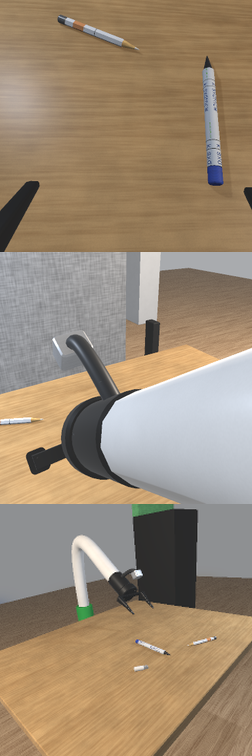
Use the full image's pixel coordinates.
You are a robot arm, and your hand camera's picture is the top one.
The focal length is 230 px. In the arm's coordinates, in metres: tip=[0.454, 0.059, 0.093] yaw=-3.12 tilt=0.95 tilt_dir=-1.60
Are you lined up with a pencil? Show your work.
Pencil: pixel (95, 32)
Where the gripper would land if lowered straight down: (133, 210)
Gap right in the picture ≈ -0.055 m
Gap up in the picture ≈ 0.192 m
Picture right, in the arm's axes = (cos(yaw), sin(yaw)) = (cos(-3.12), sin(-3.12)) = (-1.000, -0.022)
Picture up, in the arm's axes = (-sin(yaw), cos(yaw)) = (0.022, -1.000)
Move = gap right × picture right + gap up × picture up = -0.055 × (-1.000, -0.022) + 0.192 × (0.022, -1.000) = (0.059, -0.191) m
Target = tip + move = (0.454, 0.059) + (0.059, -0.191) = (0.513, -0.132) m
Length of the move = √(0.059² + (-0.191)²) = 0.200 m
Lined up (within 0.02 m)? 0.200 ≥ 0.02, so no
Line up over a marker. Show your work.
Marker: pixel (212, 127)
Where the gripper would land if lowered straight down: (133, 210)
Gap right in the picture ≈ 0.071 m
Gap up in the picture ≈ 0.073 m
Picture right, in the arm's axes = (cos(yaw), sin(yaw)) = (cos(-3.12), sin(-3.12)) = (-1.000, -0.022)
Picture up, in the arm's axes = (-sin(yaw), cos(yaw)) = (0.022, -1.000)
Move = gap right × picture right + gap up × picture up = 0.071 × (-1.000, -0.022) + 0.073 × (0.022, -1.000) = (-0.069, -0.075) m
Target = tip + move = (0.454, 0.059) + (-0.069, -0.075) = (0.385, -0.016) m
Length of the move = √((-0.069)² + (-0.075)²) = 0.102 m
Lined up already (within 0.02 m)? 0.102 ≥ 0.02, so no
